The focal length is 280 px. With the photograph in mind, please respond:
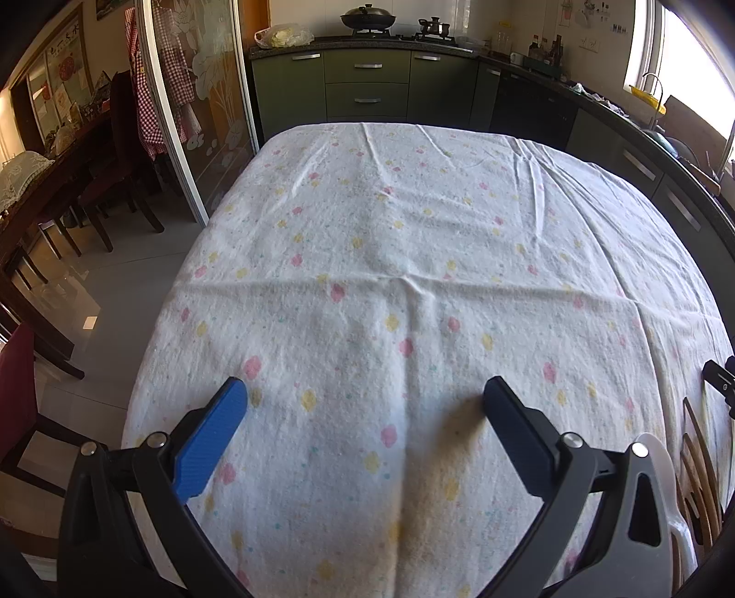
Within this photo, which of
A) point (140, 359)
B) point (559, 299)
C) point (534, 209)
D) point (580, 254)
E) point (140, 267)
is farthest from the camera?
point (140, 267)

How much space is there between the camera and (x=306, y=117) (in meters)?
1.387

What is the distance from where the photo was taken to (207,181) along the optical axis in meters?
0.921

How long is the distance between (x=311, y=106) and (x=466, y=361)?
1.710 m

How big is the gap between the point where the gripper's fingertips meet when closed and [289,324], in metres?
0.043

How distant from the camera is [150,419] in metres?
0.099

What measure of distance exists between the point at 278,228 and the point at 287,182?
60 millimetres

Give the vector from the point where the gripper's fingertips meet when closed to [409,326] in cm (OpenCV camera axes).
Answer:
(2.2, -2.4, 0.2)

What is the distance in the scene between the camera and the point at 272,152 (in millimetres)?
249

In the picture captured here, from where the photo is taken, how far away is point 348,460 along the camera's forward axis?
0.318 ft

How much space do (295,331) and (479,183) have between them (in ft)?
0.635

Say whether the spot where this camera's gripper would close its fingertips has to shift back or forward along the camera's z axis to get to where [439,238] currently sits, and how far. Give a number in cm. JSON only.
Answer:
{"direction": "forward", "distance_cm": 3.8}

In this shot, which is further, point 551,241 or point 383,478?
point 551,241

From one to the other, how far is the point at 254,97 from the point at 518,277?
178.6 centimetres

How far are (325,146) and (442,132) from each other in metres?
0.143

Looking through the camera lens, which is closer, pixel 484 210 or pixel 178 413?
pixel 178 413

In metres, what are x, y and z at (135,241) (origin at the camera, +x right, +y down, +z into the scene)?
(-1.390, -0.371, 1.264)

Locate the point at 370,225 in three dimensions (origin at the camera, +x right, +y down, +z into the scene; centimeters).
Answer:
(0.4, -4.9, 17.4)

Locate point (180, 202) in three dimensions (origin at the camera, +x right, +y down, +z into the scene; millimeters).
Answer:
(-1181, -642, 1454)

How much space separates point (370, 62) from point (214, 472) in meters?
1.708

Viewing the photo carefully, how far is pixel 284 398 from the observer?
111 mm

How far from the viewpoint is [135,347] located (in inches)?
34.95

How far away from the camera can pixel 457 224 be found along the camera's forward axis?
177mm

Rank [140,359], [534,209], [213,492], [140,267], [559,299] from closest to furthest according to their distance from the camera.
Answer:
[213,492] < [559,299] < [534,209] < [140,359] < [140,267]

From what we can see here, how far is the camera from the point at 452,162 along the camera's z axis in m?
0.234

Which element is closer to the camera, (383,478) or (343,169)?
(383,478)

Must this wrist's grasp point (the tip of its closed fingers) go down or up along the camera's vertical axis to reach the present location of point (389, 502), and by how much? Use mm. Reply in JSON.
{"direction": "down", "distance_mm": 40}
